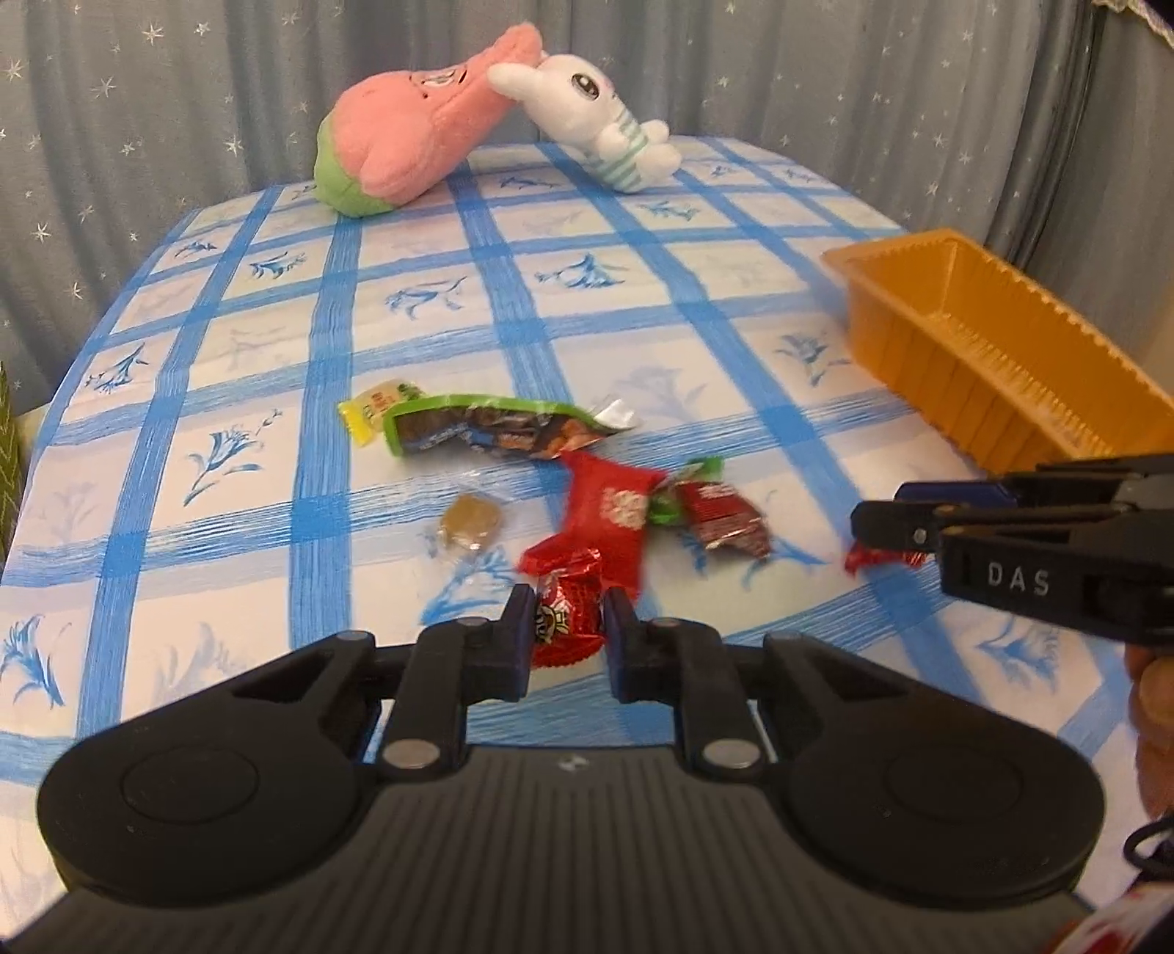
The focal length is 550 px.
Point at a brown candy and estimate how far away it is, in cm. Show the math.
Location: (470, 518)
Endpoints: (442, 514), (500, 532)
Span in the image = √((500 - 442)² + (532 - 514)²) = 61 px
True span ≈ 2.5 cm
Distance = focal length · true span / span in the image = 550 · 2.5 / 61 = 22.5 cm
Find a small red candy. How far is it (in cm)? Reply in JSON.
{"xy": [566, 621], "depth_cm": 14.4}
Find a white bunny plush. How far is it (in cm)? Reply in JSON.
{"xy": [588, 111], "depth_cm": 40.2}
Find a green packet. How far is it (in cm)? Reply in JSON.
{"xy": [500, 434], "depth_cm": 23.9}
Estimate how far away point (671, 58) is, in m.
0.60
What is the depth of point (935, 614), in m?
0.20
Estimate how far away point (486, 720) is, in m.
0.17
